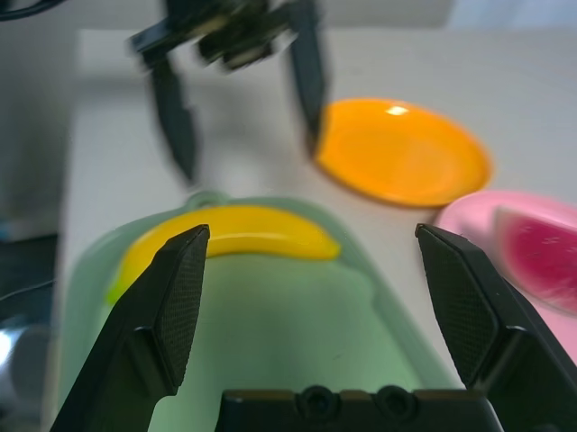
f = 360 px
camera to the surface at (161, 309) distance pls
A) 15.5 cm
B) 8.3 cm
B)
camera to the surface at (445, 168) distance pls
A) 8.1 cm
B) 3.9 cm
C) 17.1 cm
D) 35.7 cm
D)
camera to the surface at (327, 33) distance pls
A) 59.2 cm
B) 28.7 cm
A)
